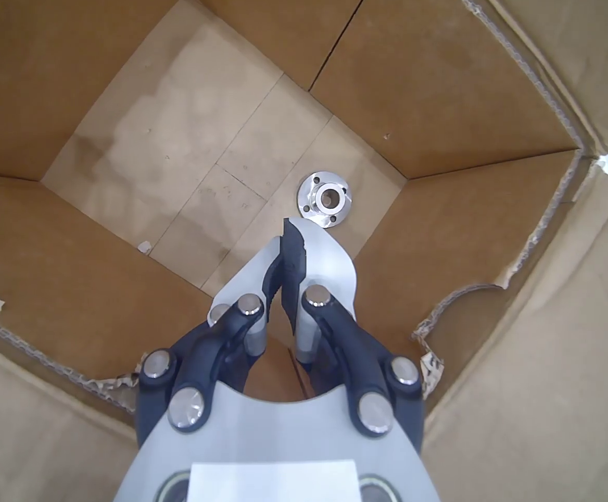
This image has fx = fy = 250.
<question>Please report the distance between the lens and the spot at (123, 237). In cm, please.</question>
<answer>22.0</answer>
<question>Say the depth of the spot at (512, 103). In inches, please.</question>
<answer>5.1</answer>
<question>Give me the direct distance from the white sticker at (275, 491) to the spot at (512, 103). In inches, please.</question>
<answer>7.5</answer>
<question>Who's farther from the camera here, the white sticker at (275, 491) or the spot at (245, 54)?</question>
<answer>spot at (245, 54)</answer>
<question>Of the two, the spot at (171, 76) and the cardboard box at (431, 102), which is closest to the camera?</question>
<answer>cardboard box at (431, 102)</answer>
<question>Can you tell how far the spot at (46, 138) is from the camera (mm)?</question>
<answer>170</answer>
